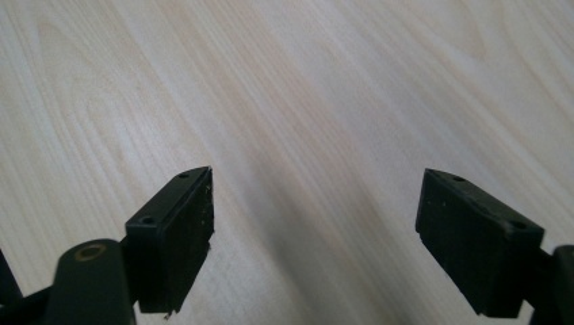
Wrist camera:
range to the spot at pixel (67, 123) (inches): 6
the spot at pixel (96, 102) distance from viewpoint (inches): 6
measured depth of the spot at pixel (131, 118) (inches): 6
the spot at pixel (103, 159) distance to camera (inches): 6
measured depth of the spot at pixel (226, 110) (inches): 6
point-to-point distance the spot at pixel (103, 159)–the spot at pixel (67, 123) (inches): 1
